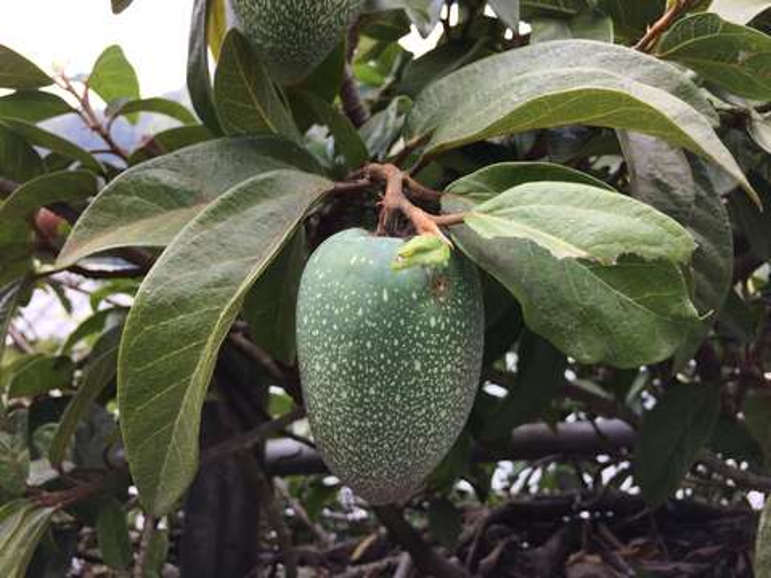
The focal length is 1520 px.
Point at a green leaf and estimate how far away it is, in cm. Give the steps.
Position in the image: (201, 318)
Endpoints: (134, 479), (265, 174)
Span in the image = sqrt((265 - 134)^2 + (479 - 174)^2) = 332 px
Real span ≈ 10.2 cm
Depth = focal length * real span / span in the image = 1520 * 10.2 / 332 = 46.7 cm
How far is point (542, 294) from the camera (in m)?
0.473
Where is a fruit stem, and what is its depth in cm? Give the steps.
Position in the image: (405, 204)
Endpoints: (363, 169), (450, 243)
Span in the image = sqrt((450 - 363)^2 + (243 - 169)^2) = 114 px
Real span ≈ 3.6 cm
Depth = focal length * real span / span in the image = 1520 * 3.6 / 114 = 48.0 cm
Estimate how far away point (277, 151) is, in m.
0.536
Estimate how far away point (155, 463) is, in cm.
47.7
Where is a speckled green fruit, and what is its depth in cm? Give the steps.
Position in the image: (387, 362)
Endpoints: (381, 240), (391, 500)
Span in the image = sqrt((391 - 381)^2 + (500 - 240)^2) = 260 px
Real span ≈ 7.9 cm
Depth = focal length * real span / span in the image = 1520 * 7.9 / 260 = 46.2 cm
